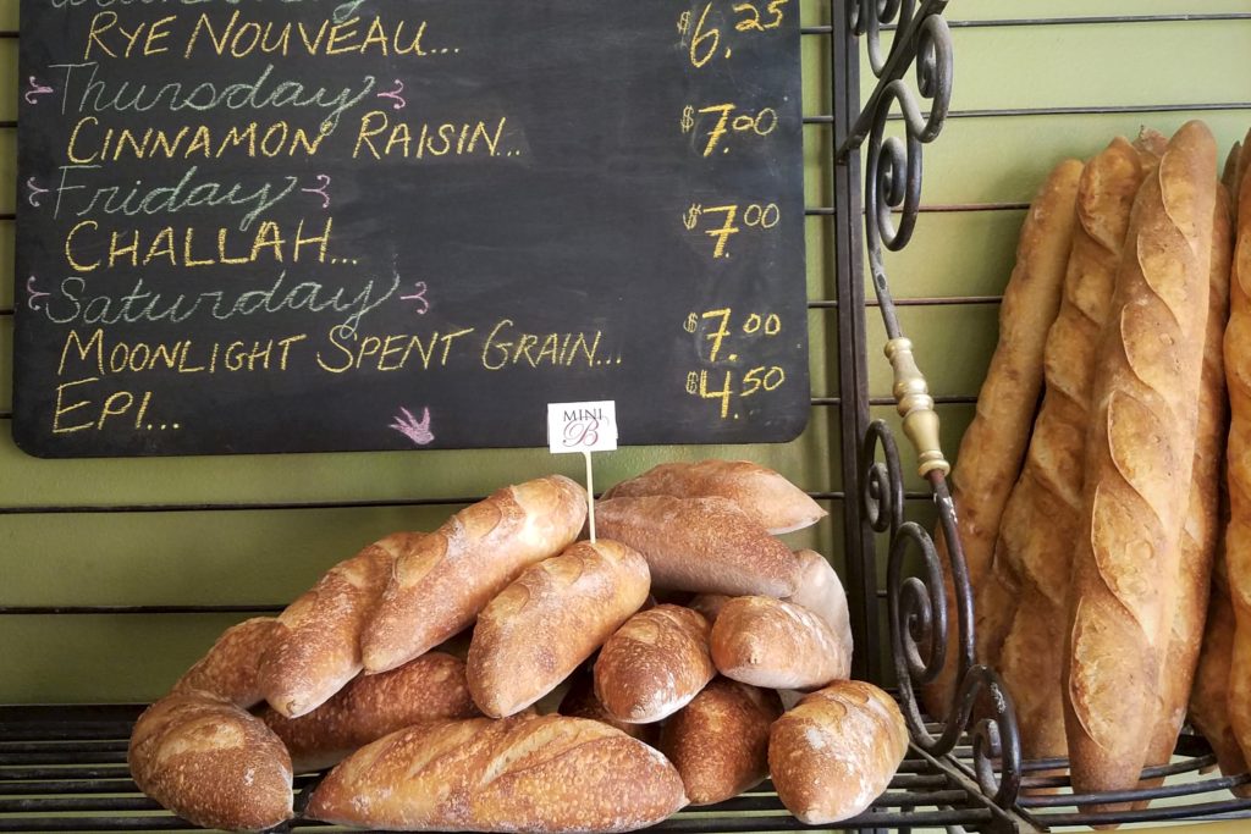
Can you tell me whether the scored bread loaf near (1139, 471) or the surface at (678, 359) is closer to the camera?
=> scored bread loaf near (1139, 471)
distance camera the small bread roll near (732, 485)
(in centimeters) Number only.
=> 96.5
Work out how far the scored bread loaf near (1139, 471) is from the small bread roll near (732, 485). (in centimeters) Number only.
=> 28.9
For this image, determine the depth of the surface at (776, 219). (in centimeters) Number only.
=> 110.0
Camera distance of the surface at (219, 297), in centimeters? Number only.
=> 110.2
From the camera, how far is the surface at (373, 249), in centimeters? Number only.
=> 110.1
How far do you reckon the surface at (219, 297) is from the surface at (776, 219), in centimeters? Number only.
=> 49.2
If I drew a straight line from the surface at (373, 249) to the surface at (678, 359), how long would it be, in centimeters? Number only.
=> 28.4
